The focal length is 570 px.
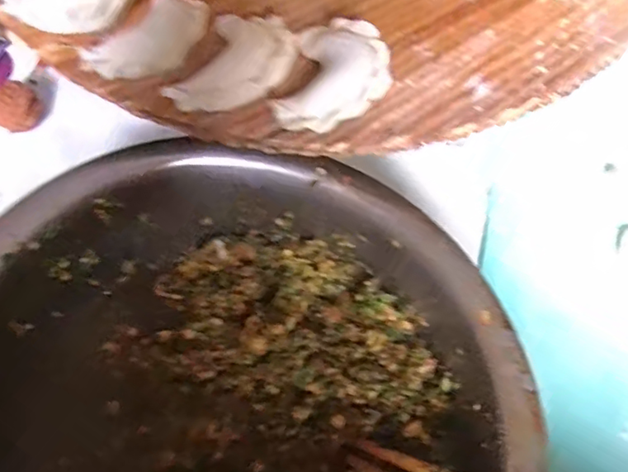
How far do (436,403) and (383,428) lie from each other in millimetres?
31

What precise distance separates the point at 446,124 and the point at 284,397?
6.14 inches

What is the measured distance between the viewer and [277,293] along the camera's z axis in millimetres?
313

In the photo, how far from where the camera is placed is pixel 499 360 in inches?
10.70

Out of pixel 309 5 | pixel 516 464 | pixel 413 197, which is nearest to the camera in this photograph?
pixel 516 464

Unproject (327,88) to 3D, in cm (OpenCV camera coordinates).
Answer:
(0.5, -6.3, 24.5)

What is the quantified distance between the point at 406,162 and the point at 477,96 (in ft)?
0.51

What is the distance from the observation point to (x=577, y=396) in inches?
14.26

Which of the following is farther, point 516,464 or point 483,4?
point 483,4

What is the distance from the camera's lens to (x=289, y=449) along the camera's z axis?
295mm

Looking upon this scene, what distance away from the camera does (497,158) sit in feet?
1.45

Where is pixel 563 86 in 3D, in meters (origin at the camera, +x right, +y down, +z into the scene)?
(0.119, -0.072, 0.291)

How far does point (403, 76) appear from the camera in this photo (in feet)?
0.91

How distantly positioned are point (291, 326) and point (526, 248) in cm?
19.6

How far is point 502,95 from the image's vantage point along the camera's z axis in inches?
10.96

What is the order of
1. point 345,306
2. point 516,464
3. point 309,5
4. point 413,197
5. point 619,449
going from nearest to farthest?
point 516,464 < point 309,5 < point 345,306 < point 619,449 < point 413,197

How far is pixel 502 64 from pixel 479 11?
0.03m

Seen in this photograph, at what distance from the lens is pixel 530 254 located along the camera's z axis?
0.41 meters

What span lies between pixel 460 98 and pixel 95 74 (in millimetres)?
168

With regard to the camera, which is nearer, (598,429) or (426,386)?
(426,386)

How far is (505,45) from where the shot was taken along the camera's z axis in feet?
0.96

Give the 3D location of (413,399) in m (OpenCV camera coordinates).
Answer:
(0.050, 0.084, 0.303)

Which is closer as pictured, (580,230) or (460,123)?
(460,123)
